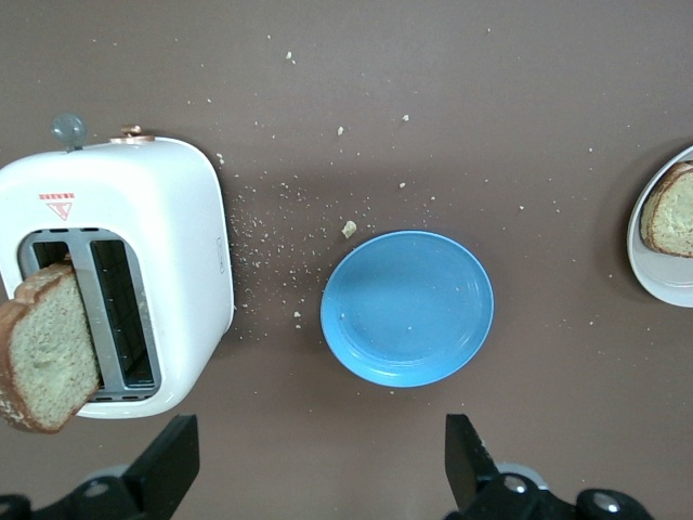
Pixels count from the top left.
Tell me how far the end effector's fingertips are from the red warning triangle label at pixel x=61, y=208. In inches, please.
9.9 in from the fingertips.
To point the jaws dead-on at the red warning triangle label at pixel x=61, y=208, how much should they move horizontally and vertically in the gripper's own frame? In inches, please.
Go 7.6 in to the left and 3.5 in up.
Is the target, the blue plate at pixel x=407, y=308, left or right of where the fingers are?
That's right.
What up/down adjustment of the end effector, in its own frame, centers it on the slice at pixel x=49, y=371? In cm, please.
The TCP, moving up or down in gripper coordinates to center on the slice at pixel x=49, y=371, needs to go 2.4 cm down.
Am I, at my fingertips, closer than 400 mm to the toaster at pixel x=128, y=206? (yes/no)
Yes
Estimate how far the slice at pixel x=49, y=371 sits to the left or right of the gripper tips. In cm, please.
Around 20.2 cm to the left.
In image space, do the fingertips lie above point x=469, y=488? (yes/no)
Yes.
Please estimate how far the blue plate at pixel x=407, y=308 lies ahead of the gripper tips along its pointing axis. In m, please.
Roughly 0.331 m.
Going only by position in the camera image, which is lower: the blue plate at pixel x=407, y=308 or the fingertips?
In the camera image, the fingertips appear lower than the blue plate at pixel x=407, y=308.
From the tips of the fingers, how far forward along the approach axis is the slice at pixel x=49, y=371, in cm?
Around 12.7 cm forward.
